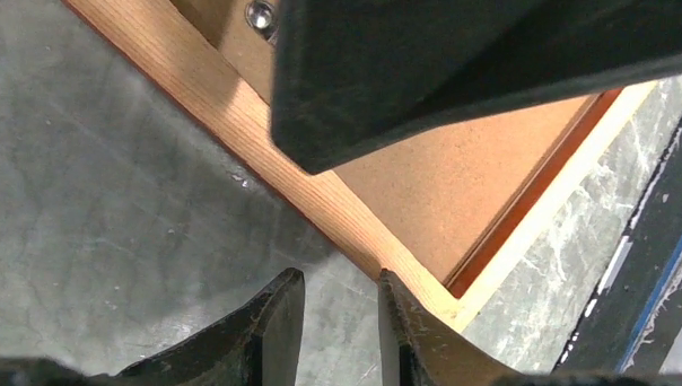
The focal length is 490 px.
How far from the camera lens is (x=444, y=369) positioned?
0.072 meters

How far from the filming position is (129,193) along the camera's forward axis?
127 millimetres

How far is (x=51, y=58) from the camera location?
111 mm

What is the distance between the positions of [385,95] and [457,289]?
11.6cm

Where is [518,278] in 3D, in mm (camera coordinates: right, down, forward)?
(81, 39, 218)

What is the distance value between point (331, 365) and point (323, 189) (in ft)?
0.245

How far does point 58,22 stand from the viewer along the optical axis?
0.362ft

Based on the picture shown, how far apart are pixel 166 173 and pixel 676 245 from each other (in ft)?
0.954

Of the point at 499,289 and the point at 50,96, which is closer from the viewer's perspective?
the point at 50,96

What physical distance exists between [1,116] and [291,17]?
0.080m

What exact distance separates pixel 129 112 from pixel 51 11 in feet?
0.084

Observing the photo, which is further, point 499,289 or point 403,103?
point 499,289

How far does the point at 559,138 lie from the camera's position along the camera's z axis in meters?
0.189

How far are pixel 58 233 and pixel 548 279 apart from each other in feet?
0.669

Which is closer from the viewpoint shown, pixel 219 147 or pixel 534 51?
pixel 534 51

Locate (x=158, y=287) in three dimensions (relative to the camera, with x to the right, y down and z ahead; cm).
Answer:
(-5.1, 2.7, 13.7)

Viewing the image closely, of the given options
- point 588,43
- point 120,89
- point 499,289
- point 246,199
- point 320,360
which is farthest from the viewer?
point 499,289

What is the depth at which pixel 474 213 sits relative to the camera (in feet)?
0.579

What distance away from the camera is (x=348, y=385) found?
0.183 meters

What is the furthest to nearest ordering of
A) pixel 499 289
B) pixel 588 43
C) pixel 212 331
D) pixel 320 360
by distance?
pixel 499 289
pixel 320 360
pixel 212 331
pixel 588 43

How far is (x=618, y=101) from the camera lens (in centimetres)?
18.8

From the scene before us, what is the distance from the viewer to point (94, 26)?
106 millimetres

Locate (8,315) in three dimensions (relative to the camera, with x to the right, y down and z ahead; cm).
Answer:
(-8.2, 3.0, 12.0)
